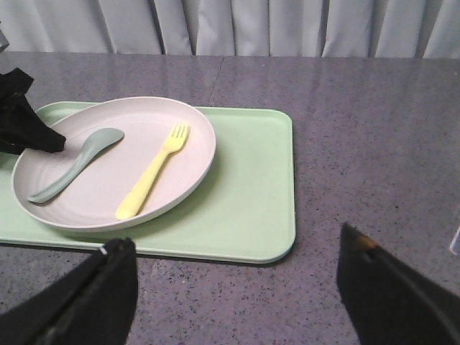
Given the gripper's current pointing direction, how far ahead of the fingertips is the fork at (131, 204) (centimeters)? 23.2 centimetres from the fingertips.
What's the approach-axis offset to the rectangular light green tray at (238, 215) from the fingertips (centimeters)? The rectangular light green tray at (238, 215) is 22.5 centimetres ahead.
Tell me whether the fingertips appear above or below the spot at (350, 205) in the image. In the image, the fingertips are below the spot at (350, 205).
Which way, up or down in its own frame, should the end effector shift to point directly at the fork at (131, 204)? In the gripper's frame, pointing straight at the fork at (131, 204) requires the gripper to move down.
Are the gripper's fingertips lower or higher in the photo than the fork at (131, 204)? In the photo, the gripper's fingertips appear lower than the fork at (131, 204).
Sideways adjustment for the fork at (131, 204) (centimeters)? Should be 10.4 centimetres to the left.
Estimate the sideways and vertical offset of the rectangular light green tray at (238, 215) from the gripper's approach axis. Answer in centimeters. To line the gripper up with the rectangular light green tray at (238, 215) in its own frame, it should move 0.7 centimetres to the right and 10.7 centimetres down.
